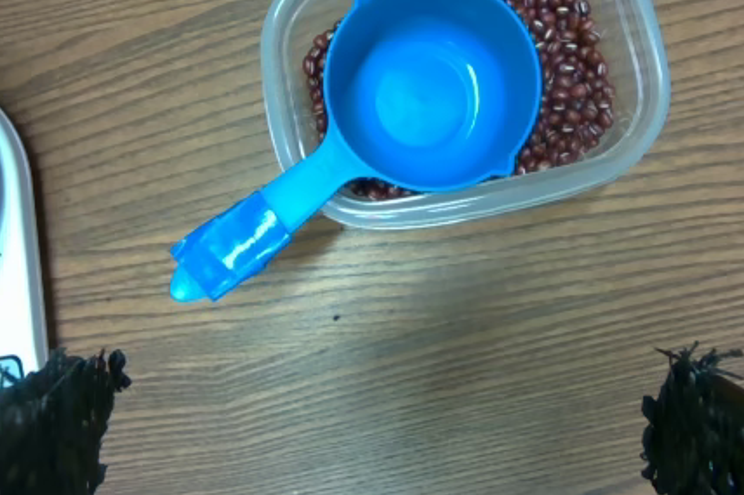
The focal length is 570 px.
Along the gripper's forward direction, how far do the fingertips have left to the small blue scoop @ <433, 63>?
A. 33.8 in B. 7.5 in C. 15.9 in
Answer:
B.
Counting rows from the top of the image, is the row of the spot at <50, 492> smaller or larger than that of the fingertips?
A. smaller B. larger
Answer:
B.
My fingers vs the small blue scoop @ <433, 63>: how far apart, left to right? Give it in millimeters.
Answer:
right: 20 mm
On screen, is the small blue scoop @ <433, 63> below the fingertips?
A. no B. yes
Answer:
A.
